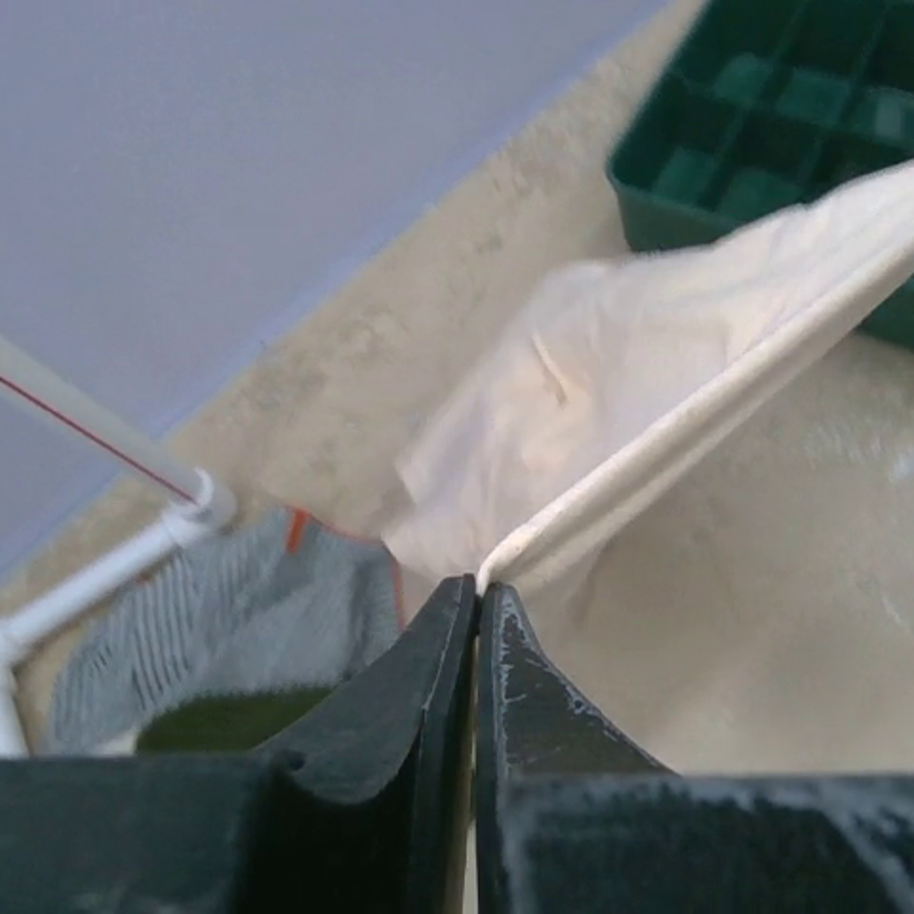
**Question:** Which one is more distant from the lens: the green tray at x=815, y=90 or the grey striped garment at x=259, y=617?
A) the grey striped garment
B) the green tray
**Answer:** B)

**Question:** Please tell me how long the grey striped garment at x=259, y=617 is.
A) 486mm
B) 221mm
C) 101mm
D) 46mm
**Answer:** B)

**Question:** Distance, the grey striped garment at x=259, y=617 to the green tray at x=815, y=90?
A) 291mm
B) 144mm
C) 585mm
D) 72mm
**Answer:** C)

